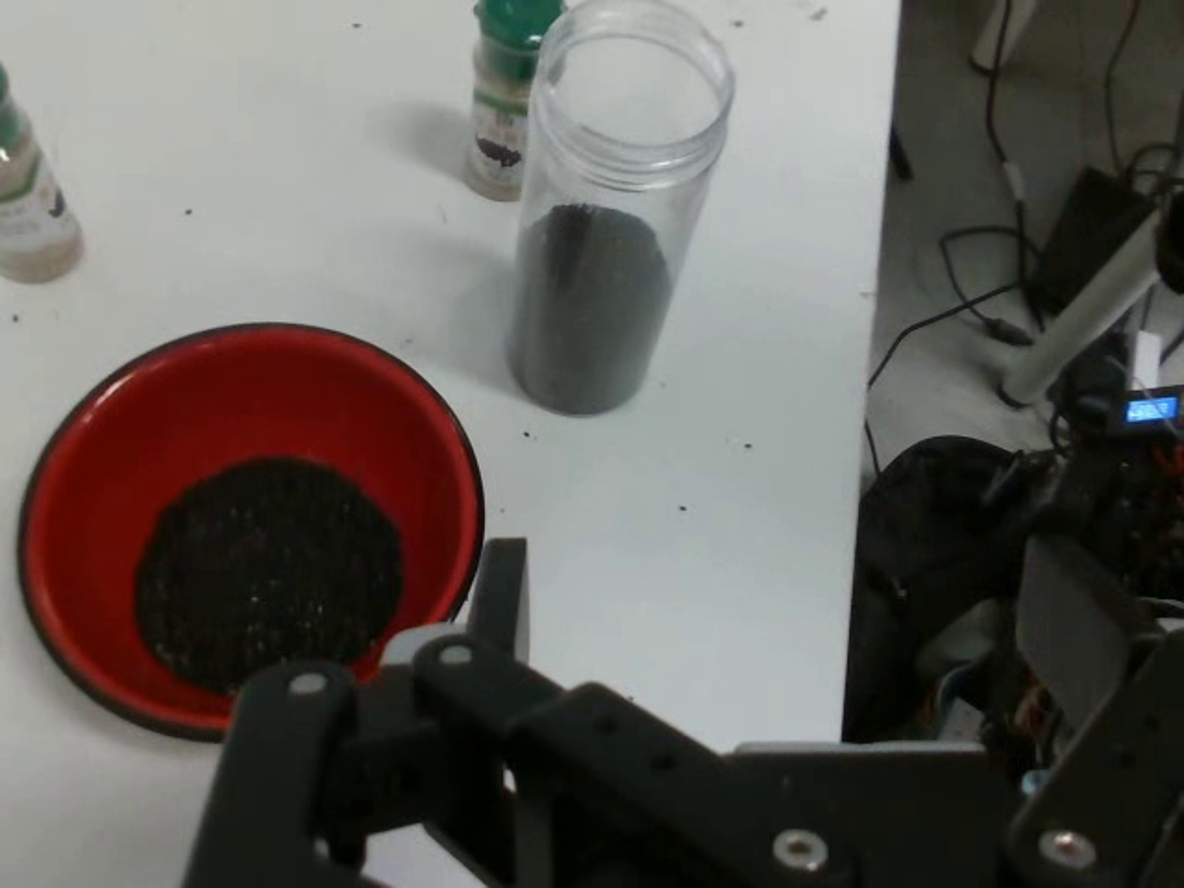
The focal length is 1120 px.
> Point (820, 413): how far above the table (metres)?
0.000
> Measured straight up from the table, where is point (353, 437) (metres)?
0.023
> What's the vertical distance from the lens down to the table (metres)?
0.435
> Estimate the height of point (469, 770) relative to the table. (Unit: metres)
0.296
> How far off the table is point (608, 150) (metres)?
0.168
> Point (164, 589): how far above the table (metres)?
0.017
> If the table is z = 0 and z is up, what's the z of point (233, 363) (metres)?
0.050
